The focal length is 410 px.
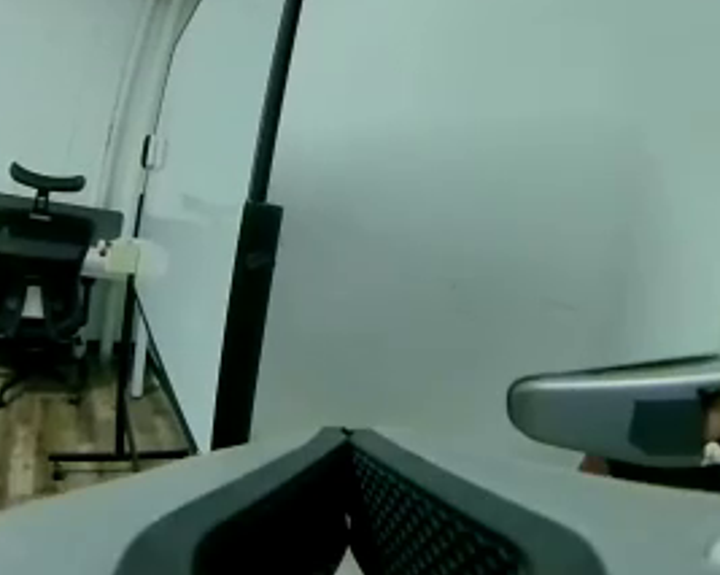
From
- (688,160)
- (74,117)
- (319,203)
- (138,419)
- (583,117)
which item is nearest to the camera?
(688,160)

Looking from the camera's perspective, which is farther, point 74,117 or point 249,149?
point 74,117

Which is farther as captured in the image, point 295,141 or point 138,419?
point 138,419

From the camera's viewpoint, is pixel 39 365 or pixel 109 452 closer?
pixel 109 452

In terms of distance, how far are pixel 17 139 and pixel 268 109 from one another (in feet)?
9.103

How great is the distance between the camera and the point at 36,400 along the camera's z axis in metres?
1.775

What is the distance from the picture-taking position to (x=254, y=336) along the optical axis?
1.264 ft

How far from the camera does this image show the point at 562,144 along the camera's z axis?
64.3 centimetres

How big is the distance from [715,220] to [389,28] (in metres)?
0.940

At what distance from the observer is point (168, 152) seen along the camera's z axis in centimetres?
89.5

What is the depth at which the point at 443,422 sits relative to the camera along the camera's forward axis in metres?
0.805

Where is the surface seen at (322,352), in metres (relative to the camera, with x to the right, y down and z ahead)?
(-0.105, 0.183, 1.138)

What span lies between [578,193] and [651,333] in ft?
0.823

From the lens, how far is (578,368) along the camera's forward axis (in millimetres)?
610

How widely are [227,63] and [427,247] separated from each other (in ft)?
1.778

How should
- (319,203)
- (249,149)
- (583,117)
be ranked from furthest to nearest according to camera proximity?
(319,203)
(583,117)
(249,149)

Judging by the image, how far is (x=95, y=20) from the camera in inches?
85.45

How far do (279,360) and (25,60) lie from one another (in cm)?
261.9

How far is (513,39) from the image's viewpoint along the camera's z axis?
71.1cm

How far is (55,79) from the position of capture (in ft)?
6.881

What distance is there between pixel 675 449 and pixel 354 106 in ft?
3.778

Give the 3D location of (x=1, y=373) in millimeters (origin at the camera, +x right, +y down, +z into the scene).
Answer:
(-2024, 551, 1863)

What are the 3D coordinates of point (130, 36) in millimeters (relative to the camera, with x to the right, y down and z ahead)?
(-1676, -1793, 2369)
